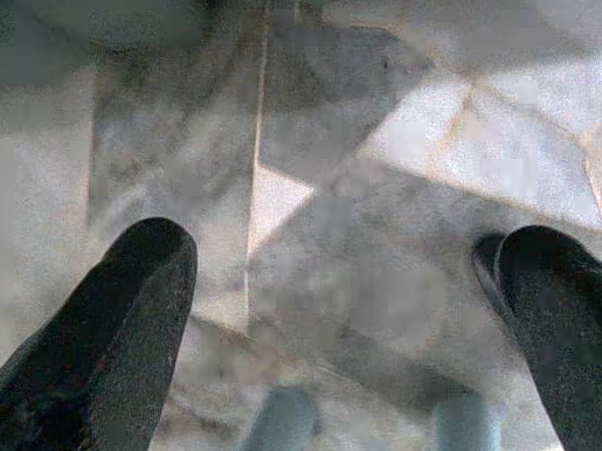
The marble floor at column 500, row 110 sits 59.9 cm from the camera.
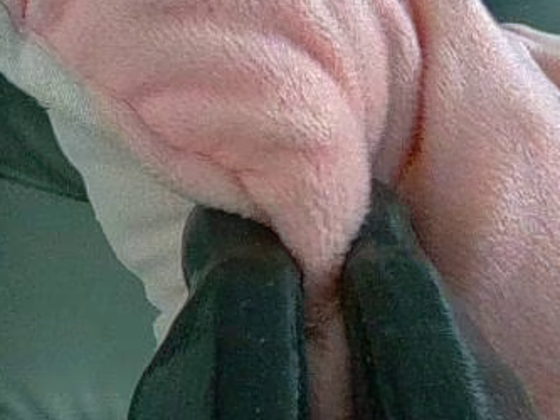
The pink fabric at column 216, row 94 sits 8.3 cm from the camera.
